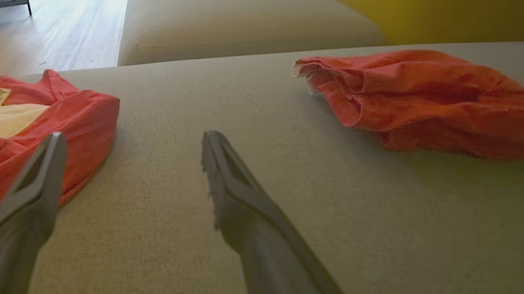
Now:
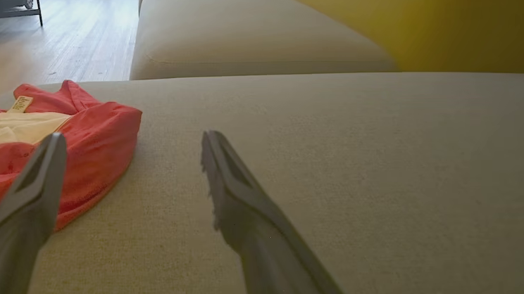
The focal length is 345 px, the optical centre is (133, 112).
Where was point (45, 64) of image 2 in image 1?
[35, 54]
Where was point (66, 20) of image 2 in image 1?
[55, 8]
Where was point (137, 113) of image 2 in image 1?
[114, 101]
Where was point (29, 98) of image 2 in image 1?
[7, 90]
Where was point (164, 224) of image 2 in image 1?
[142, 214]
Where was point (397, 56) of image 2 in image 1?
[388, 29]
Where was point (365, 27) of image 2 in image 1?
[356, 1]
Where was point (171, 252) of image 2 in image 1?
[149, 244]
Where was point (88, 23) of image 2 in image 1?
[78, 10]
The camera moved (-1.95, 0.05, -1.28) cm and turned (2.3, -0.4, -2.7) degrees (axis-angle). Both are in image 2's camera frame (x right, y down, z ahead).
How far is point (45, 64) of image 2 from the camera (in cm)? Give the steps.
Same point in image 1: (35, 54)
Lens distortion: small
Corrected for the turn = (35, 54) rotated by (-2.3, 0.4, 2.7) degrees = (41, 64)
Disparity in x = 41 - 45 = -4 px, too small to triangulate
Depth by eye: about 177.6 cm
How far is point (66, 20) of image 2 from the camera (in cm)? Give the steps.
Same point in image 1: (55, 8)
Lens distortion: small
Corrected for the turn = (55, 8) rotated by (-2.3, 0.4, 2.7) degrees = (63, 20)
Disparity in x = 63 - 66 = -3 px, too small to triangulate
Depth by eye: about 261.3 cm
